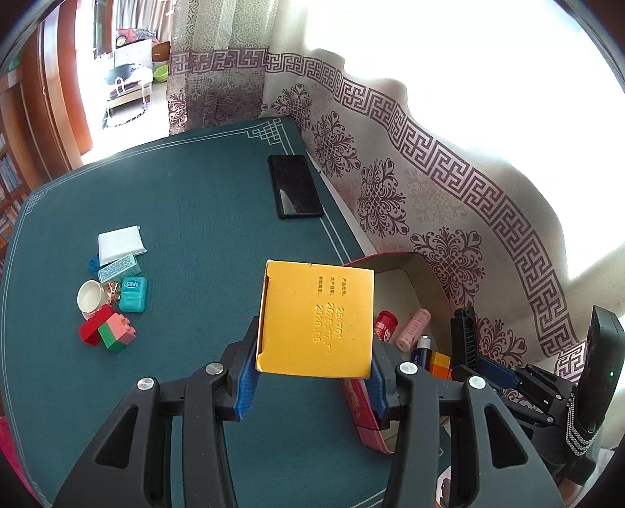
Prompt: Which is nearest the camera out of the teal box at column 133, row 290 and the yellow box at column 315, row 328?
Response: The yellow box

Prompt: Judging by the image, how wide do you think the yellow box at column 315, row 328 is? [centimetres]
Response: ~4.5 centimetres

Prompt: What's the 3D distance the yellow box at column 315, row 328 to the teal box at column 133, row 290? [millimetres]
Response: ~288 millimetres

